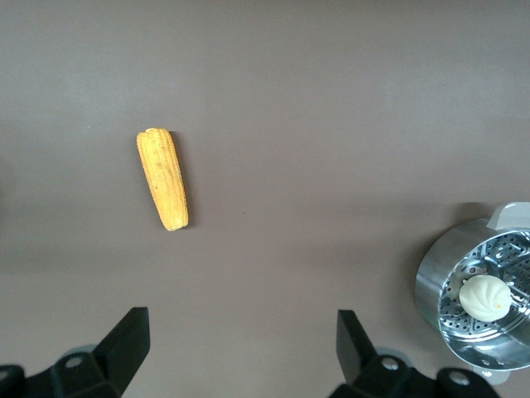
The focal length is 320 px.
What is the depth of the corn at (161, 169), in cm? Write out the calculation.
Actual size ≈ 15.1 cm
Opposite edges: (151, 129), (178, 228)
Size in the image = √((178 − 151)² + (228 − 129)²) = 103 px
Distance = focal length × actual size ÷ size in the image = 320 × 15.1 ÷ 103 = 46.9 cm
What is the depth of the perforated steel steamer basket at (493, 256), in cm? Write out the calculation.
Actual size ≈ 24.4 cm
Opposite edges: (472, 220), (472, 364)
Size in the image = 364 − 220 = 144 px
Distance = focal length × actual size ÷ size in the image = 320 × 24.4 ÷ 144 = 54.2 cm
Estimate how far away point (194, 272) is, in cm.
54.8
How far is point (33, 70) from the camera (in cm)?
47.6
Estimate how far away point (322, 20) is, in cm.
47.7
